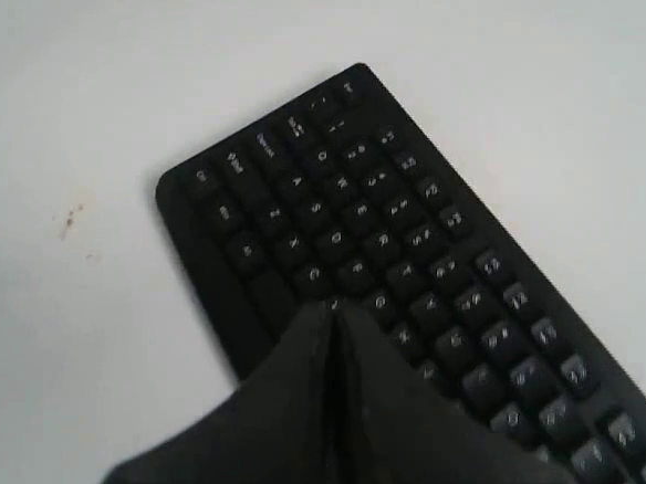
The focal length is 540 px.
(1) How much more distant from the viewpoint is pixel (123, 113) than pixel (294, 448)?
Solution: Behind pixel (294, 448), at a greater camera distance, sits pixel (123, 113), by 260mm.
(2) Is pixel (641, 138) further away from the camera than pixel (584, 454)? Reply YES or NO.
Solution: YES
(3) From this vantage point, how far off is pixel (482, 164)?
Solution: Measured from the camera, pixel (482, 164) is 299mm away.
